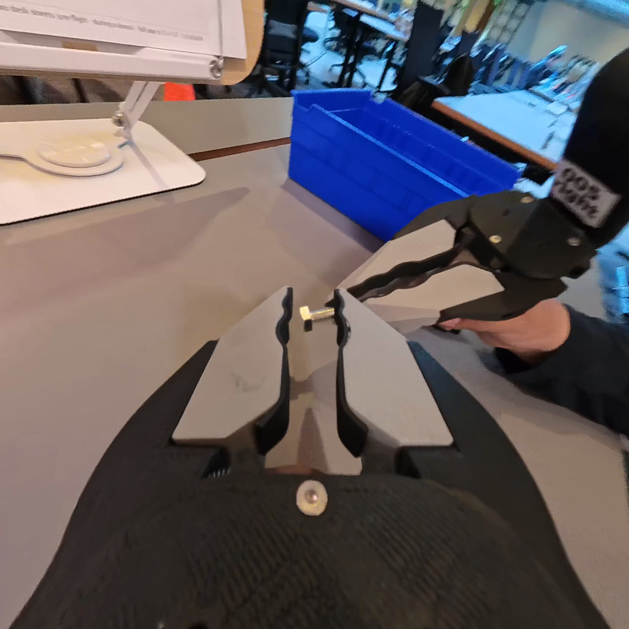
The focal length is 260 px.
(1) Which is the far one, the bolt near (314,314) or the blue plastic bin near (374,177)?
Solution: The blue plastic bin.
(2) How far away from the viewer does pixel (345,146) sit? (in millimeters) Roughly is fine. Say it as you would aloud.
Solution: Three hundred fifteen millimetres.
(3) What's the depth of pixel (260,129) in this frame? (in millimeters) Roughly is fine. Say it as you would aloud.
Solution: Four hundred seventy-six millimetres.
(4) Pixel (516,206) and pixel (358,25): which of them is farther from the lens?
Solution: Pixel (358,25).
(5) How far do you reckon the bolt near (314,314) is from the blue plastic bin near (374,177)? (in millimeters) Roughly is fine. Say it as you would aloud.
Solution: Two hundred thirty-seven millimetres.
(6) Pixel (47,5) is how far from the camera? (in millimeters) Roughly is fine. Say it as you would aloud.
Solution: One hundred fifty-eight millimetres.
